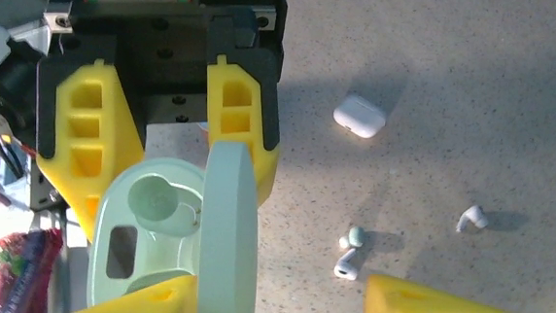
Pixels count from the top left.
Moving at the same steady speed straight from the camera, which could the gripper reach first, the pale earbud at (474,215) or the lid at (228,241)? The lid
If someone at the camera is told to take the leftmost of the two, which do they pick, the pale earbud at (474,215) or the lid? The lid
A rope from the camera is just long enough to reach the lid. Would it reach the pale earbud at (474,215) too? No
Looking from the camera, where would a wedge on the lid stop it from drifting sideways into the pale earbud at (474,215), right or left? Right
